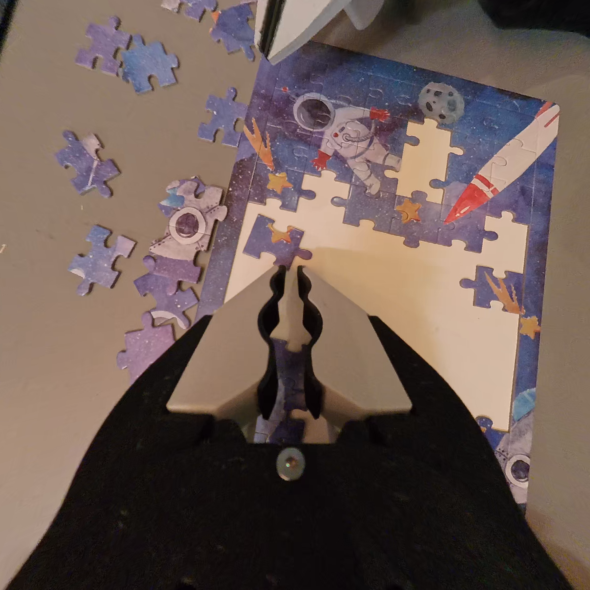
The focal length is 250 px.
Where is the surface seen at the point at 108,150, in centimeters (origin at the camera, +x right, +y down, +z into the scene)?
(-11.9, -9.2, 15.8)

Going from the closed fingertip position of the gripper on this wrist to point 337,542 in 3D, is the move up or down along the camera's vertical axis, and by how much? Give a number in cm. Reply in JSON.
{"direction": "down", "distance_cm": 5.5}

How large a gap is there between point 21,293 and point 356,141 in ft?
0.749

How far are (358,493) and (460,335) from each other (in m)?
0.146

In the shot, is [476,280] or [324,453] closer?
[324,453]

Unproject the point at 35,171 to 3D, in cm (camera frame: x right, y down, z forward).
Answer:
(-16.1, -7.6, 15.3)

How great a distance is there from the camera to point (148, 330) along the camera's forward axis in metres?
0.147

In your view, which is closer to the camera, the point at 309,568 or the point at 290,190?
the point at 309,568

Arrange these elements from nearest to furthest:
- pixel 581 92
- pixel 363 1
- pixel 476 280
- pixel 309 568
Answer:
pixel 309 568, pixel 363 1, pixel 476 280, pixel 581 92

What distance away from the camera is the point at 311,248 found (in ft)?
0.521

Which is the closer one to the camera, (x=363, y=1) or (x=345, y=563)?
(x=345, y=563)

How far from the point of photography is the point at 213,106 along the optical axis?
0.165 metres

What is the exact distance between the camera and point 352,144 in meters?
0.168

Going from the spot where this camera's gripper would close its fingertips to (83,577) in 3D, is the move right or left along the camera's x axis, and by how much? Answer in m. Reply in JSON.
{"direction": "left", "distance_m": 0.032}

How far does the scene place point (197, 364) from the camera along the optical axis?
0.076 meters

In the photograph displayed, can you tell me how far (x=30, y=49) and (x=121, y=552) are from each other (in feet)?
0.904

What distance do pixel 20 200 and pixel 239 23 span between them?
0.186m

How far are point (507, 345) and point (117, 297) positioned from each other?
0.245 meters

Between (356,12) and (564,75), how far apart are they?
7.03 inches

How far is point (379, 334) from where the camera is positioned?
0.088 metres

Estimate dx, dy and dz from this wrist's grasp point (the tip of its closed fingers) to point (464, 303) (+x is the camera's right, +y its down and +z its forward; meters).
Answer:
(0.110, 0.020, 0.008)

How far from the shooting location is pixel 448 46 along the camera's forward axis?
18.1 cm

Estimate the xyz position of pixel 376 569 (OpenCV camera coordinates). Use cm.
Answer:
(1.3, 4.2, 3.8)

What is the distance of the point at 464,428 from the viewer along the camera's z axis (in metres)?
0.060

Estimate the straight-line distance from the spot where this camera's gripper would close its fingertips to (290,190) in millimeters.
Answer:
55

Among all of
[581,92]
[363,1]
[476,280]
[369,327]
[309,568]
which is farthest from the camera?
[581,92]

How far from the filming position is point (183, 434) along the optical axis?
0.059m
